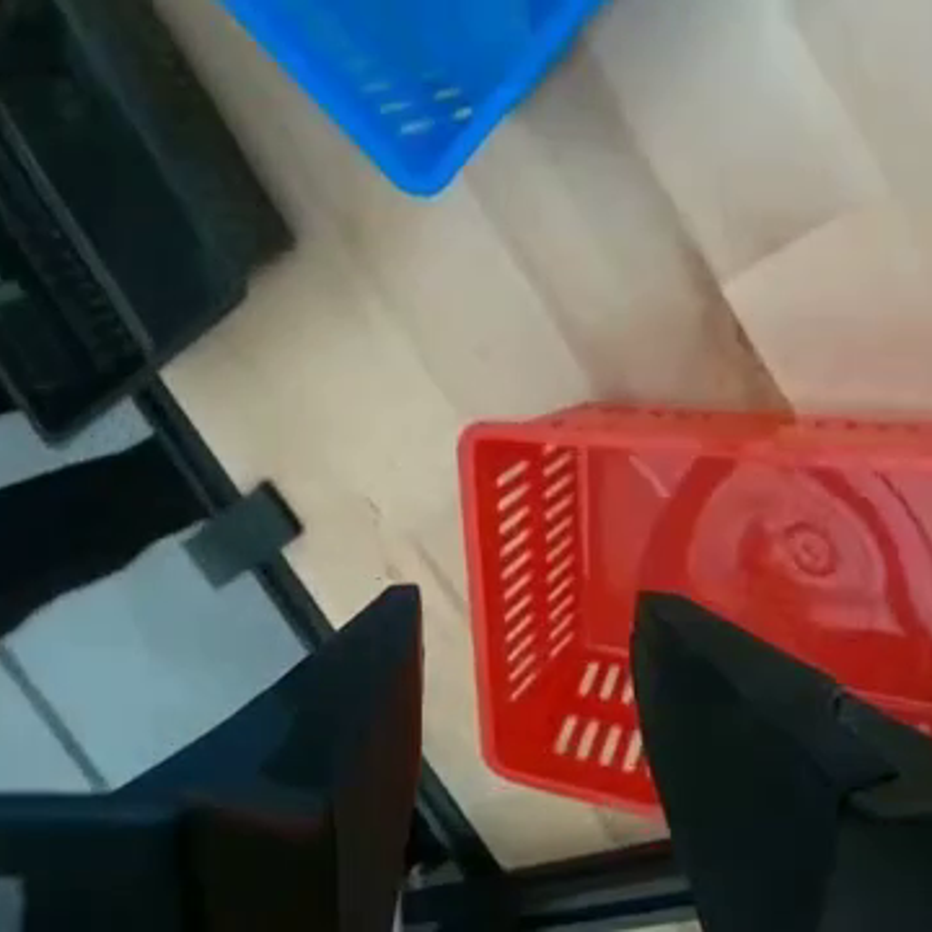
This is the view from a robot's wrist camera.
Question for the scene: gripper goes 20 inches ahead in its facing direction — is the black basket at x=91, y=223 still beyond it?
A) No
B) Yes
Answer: A)
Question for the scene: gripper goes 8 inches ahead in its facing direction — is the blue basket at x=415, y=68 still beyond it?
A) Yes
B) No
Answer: B)
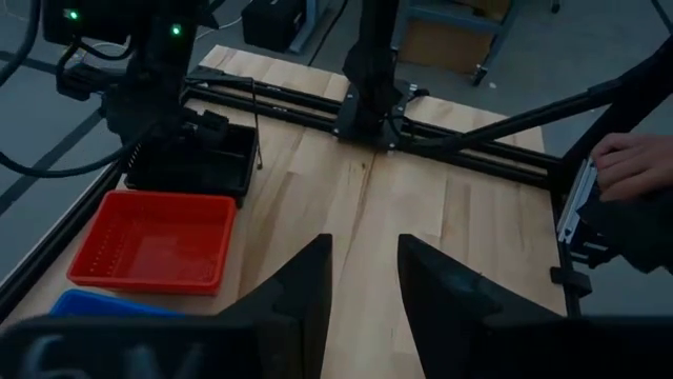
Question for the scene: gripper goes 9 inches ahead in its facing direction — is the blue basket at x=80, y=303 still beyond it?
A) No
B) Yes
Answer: A)
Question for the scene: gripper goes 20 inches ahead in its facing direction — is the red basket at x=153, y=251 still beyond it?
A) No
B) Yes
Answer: A)
